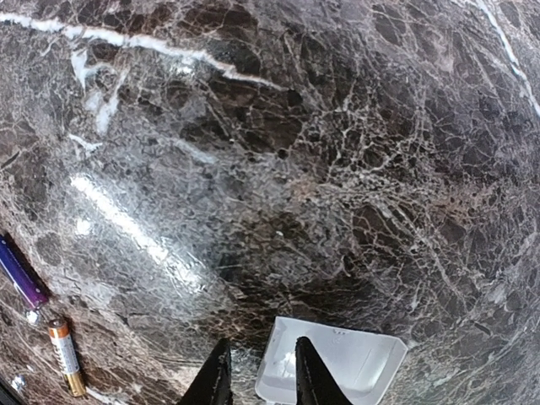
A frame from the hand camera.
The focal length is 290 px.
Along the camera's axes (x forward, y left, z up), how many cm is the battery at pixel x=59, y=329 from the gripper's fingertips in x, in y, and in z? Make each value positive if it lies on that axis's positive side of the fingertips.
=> (0.8, 9.3, -0.6)
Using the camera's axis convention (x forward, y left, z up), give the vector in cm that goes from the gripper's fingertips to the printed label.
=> (0.8, 9.3, -1.4)
